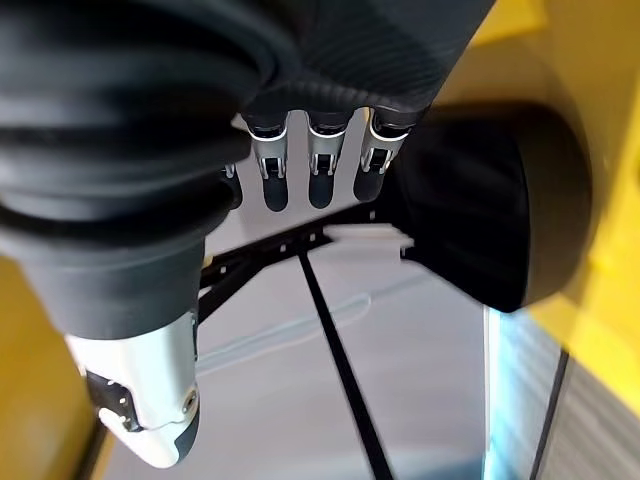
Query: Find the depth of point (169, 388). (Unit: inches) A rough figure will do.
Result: Its depth is about 3 in.
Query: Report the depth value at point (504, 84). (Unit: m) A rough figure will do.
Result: About 0.21 m.
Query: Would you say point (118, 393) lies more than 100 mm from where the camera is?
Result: no
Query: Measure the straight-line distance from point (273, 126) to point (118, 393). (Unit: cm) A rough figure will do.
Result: It's about 11 cm.
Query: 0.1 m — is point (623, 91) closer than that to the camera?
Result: no
